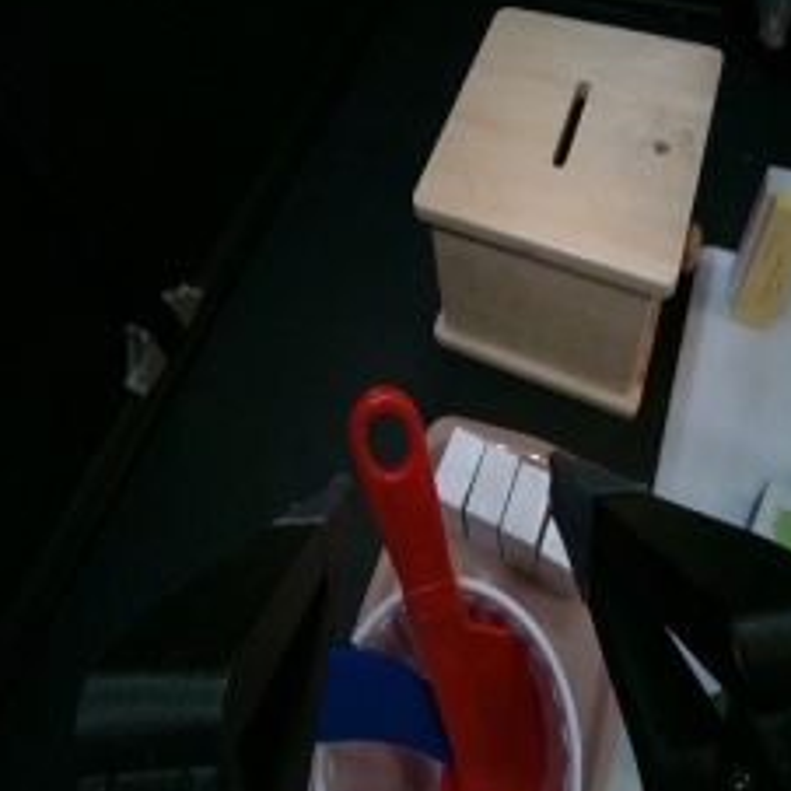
**Question:** How wide must the gripper open to fit around the wooden box at column 558, row 190? Report lengths in m. Format: JSON
**Answer:** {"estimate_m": 0.138}

